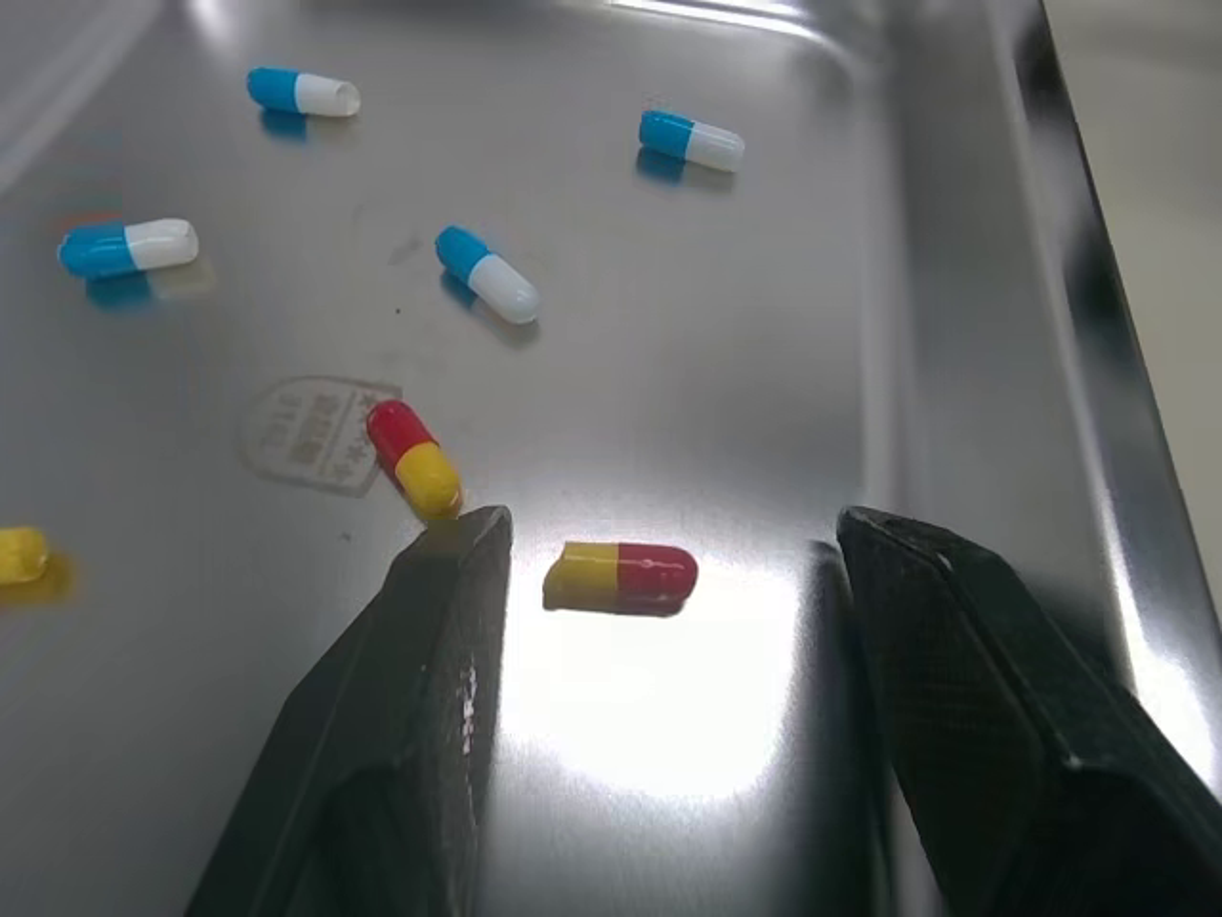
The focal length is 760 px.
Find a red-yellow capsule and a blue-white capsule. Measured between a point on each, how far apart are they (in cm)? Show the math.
Red-yellow capsule: at (617, 577), depth ≈ 10.0 cm
Blue-white capsule: at (694, 142), depth ≈ 14.5 cm
Gap in the image plane ≈ 7.8 cm
Depth gap = 14.5 - 10.0 = 4.5 cm
Total distance = sqrt(gap in the image plane^2 + depth gap^2) = sqrt(7.8^2 + 4.5^2) = 9.0 cm
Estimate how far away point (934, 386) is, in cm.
11.4
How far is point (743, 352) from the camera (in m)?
0.12
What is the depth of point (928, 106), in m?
0.14
